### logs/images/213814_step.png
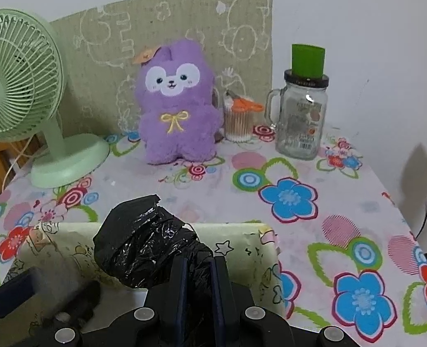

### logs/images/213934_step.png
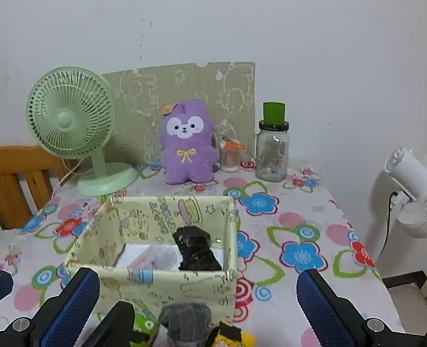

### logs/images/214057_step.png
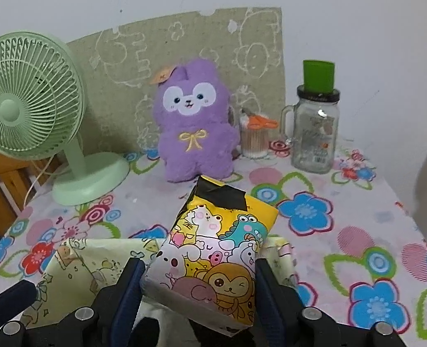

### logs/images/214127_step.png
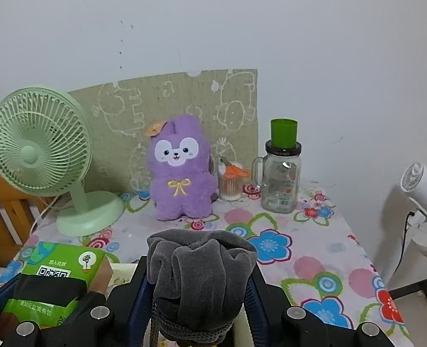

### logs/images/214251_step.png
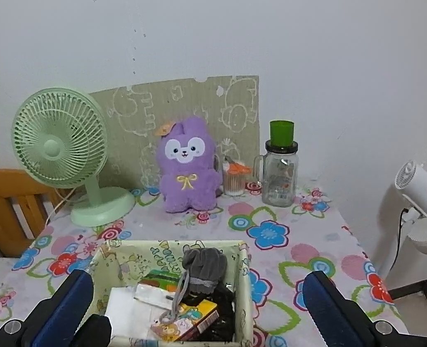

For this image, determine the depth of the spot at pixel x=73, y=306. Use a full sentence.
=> The spot at pixel x=73, y=306 lies at roughly 3.1 in from the camera.
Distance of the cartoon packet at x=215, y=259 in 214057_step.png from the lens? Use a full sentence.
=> The estimated depth of the cartoon packet at x=215, y=259 in 214057_step.png from the camera is 4.1 in.
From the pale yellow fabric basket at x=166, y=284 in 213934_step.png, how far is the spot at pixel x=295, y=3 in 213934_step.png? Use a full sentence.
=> The pale yellow fabric basket at x=166, y=284 in 213934_step.png and the spot at pixel x=295, y=3 in 213934_step.png are 27.8 in apart.
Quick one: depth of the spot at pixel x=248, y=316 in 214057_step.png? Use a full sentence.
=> The spot at pixel x=248, y=316 in 214057_step.png is at a depth of 3.6 in.
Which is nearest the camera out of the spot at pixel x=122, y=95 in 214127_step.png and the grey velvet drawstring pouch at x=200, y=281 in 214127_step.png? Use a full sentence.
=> Of the two, the spot at pixel x=122, y=95 in 214127_step.png and the grey velvet drawstring pouch at x=200, y=281 in 214127_step.png, the one nearest the camera is the grey velvet drawstring pouch at x=200, y=281 in 214127_step.png.
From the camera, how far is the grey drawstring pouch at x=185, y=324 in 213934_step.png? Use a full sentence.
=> Relative to the camera, the grey drawstring pouch at x=185, y=324 in 213934_step.png sits at a depth of 8.8 in.
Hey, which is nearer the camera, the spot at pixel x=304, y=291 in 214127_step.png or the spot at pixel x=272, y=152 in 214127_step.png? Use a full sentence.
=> Between the spot at pixel x=304, y=291 in 214127_step.png and the spot at pixel x=272, y=152 in 214127_step.png, the lens is nearest to the spot at pixel x=304, y=291 in 214127_step.png.
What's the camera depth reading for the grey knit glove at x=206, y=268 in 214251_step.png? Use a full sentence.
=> The grey knit glove at x=206, y=268 in 214251_step.png has a depth from the camera of 11.1 in.
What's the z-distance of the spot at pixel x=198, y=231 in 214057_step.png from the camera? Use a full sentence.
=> By my estimate, the spot at pixel x=198, y=231 in 214057_step.png is 4.5 in from the camera.
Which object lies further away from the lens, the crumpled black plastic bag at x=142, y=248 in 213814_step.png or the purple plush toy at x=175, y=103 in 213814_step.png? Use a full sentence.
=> Of the crumpled black plastic bag at x=142, y=248 in 213814_step.png and the purple plush toy at x=175, y=103 in 213814_step.png, the camera is farther from the purple plush toy.
